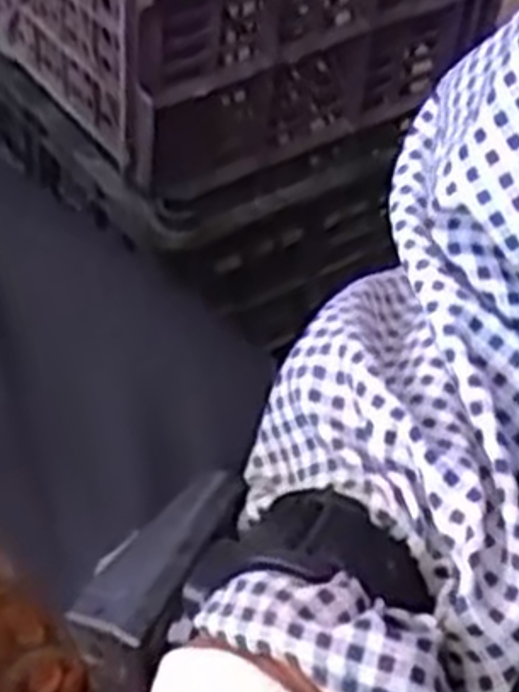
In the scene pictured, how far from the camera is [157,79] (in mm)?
679

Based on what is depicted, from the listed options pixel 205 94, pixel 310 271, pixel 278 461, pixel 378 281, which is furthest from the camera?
pixel 310 271

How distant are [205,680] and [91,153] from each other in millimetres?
475

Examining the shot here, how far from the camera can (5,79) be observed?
79.5 cm

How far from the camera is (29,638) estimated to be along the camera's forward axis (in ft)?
2.651

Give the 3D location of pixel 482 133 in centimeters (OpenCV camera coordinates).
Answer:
(6.7, -6.4, 34.8)

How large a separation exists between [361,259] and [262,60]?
0.175m

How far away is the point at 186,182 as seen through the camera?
0.749 meters

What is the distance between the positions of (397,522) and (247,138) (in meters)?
0.461

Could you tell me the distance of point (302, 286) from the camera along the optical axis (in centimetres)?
80.7

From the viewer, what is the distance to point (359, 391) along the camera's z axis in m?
0.353

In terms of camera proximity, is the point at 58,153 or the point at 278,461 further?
the point at 58,153

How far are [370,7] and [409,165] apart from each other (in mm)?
371

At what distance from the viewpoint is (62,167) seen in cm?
78.5

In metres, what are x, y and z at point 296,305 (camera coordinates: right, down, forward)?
(0.026, -0.029, 0.808)

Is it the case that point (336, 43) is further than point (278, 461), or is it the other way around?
point (336, 43)

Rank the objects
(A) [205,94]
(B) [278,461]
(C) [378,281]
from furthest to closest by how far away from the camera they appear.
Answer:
(A) [205,94] → (C) [378,281] → (B) [278,461]

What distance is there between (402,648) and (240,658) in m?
0.041

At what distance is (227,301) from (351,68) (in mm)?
180

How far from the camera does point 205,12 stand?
2.196 ft

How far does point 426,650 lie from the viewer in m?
0.300

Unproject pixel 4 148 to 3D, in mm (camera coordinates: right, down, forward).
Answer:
(-190, -147, 846)

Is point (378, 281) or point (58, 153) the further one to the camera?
point (58, 153)
